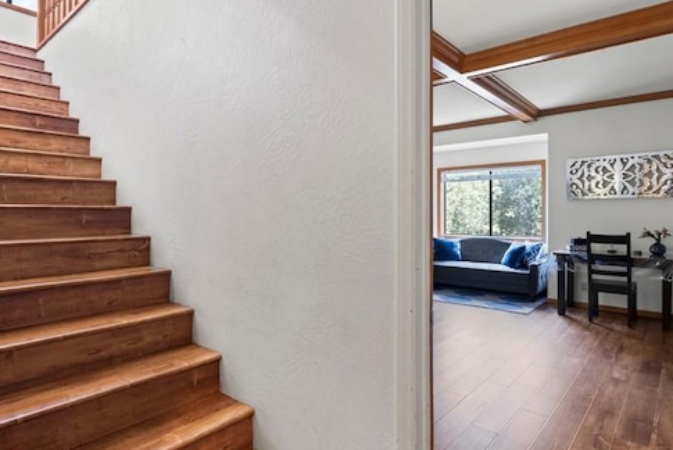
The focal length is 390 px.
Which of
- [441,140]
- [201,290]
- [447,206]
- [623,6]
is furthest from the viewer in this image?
[447,206]

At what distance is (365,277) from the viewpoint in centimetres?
137

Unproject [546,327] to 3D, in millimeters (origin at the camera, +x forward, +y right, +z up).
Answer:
(4068, 2209, -1068)

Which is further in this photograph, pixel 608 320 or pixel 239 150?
pixel 608 320

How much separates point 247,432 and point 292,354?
0.45 metres

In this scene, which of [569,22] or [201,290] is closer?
[201,290]

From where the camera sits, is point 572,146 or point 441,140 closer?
point 572,146

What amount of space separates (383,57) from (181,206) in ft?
4.68

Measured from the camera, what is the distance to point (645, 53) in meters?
3.16

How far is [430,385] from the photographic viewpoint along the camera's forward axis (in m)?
1.32

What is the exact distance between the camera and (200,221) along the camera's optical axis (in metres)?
2.07

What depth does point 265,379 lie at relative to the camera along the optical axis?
176 centimetres

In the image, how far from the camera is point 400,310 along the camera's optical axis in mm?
1262

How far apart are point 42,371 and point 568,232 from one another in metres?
5.34

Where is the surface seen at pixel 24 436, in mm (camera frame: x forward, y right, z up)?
(1390, -1032, -700)

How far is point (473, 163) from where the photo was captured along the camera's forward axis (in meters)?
7.02

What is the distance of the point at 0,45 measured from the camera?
3.87 metres

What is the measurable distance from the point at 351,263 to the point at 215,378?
1.01 meters

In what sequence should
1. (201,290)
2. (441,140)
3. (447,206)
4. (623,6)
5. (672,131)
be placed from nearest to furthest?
(201,290)
(623,6)
(672,131)
(441,140)
(447,206)

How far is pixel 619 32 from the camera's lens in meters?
2.59

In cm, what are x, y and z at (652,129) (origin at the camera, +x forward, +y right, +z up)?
(428, 361, 108)

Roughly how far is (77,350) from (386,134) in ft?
5.01

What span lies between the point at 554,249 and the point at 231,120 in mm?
4658
